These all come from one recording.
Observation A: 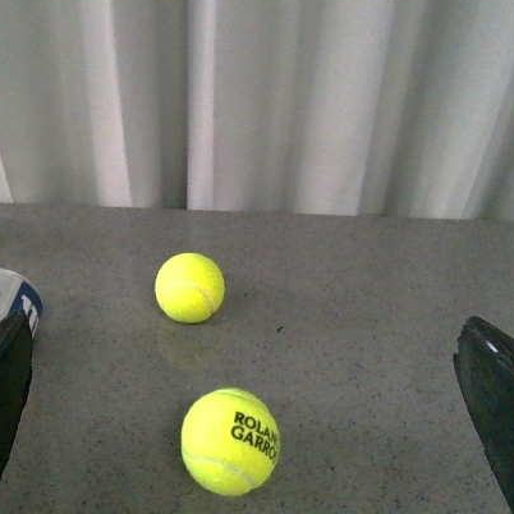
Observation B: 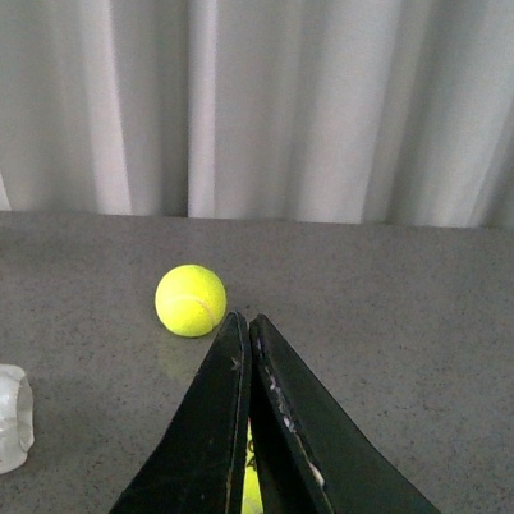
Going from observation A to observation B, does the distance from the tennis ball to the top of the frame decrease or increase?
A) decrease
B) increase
A
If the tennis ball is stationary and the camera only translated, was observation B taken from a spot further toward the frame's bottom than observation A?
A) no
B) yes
B
